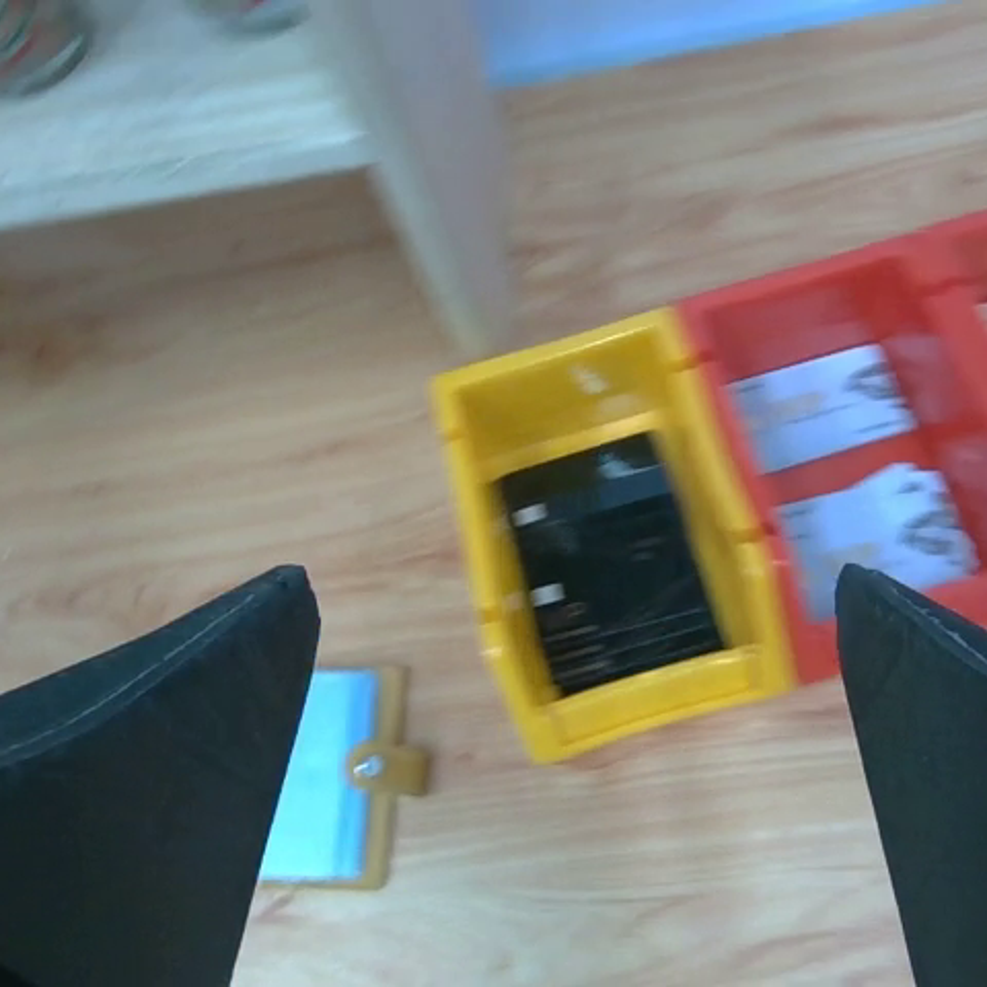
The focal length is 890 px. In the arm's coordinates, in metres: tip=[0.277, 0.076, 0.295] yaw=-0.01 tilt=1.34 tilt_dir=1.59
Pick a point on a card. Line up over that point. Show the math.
Card: pixel (823, 406)
Going straight down, the gripper lands at: (658, 802)
Gap right in the image ≈ 0.096 m
Gap up in the image ≈ 0.195 m
Image right, in the arm's axes = (cos(yaw), sin(yaw)) = (cos(-0.01), sin(-0.01)) = (1.000, -0.010)
Image up, in the arm's axes = (-sin(yaw), cos(yaw)) = (0.010, 1.000)
Move = gap right * image right + gap up * image up = 0.096 * (1.000, -0.010) + 0.195 * (0.010, 1.000) = (0.098, 0.194) m
Goal = tip + move = (0.277, 0.076) + (0.098, 0.194) = (0.375, 0.270) m
Length of the move = sqrt(0.098^2 + 0.194^2) = 0.217 m
Already lined up (within 0.02 m)? 0.217 >= 0.02, so no
